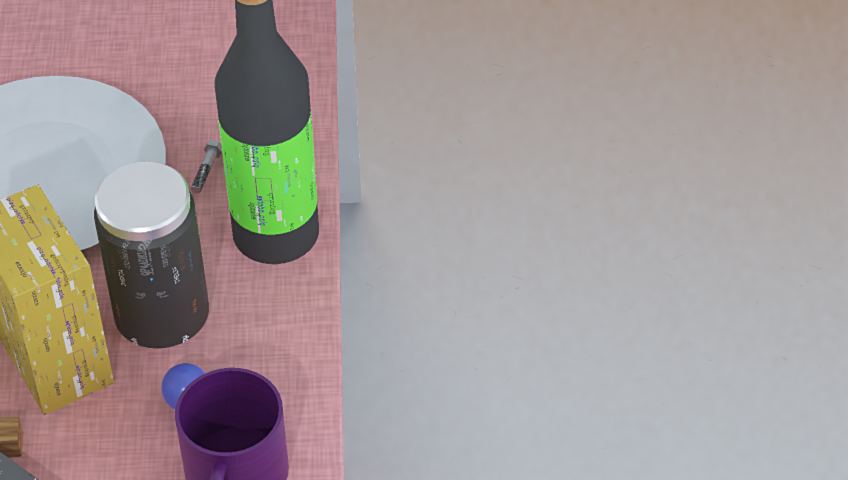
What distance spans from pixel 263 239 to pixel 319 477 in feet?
0.75

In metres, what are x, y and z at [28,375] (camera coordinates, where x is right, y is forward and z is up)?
(-0.319, 1.638, -0.109)

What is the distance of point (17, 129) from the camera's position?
1.85m

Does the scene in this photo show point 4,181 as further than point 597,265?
No

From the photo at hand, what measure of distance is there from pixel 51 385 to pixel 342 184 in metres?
1.17

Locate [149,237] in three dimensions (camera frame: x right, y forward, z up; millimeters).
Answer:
(-215, 1587, 2)

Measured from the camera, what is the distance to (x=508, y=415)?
2566 millimetres

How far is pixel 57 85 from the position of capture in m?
1.88

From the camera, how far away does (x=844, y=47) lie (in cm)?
298.8

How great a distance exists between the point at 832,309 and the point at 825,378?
115mm

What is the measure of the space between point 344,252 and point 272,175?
3.528ft

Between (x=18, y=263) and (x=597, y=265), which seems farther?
(x=597, y=265)

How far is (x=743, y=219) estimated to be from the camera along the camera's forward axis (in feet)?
9.10

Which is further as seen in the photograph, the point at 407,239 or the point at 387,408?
the point at 407,239

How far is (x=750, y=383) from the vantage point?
259.6cm

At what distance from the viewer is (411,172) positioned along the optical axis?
2.83 meters

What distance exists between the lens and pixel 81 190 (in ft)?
5.93
